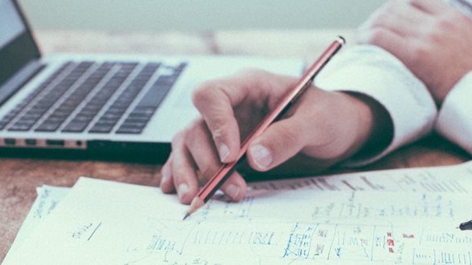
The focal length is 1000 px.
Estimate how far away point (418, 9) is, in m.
0.941
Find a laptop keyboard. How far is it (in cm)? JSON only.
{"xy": [93, 98], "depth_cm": 86.4}
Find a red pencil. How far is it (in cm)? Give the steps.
Position in the image: (263, 125)
Edges: (184, 219), (342, 38)
Apparent size = √((342 - 184)² + (219 - 38)²) = 240 px
Physical size ≈ 16.9 cm
Distance = focal length × physical size / apparent size = 1000 × 16.9 / 240 = 70.4 cm
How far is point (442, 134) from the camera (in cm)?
82.8
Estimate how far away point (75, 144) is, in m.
0.779
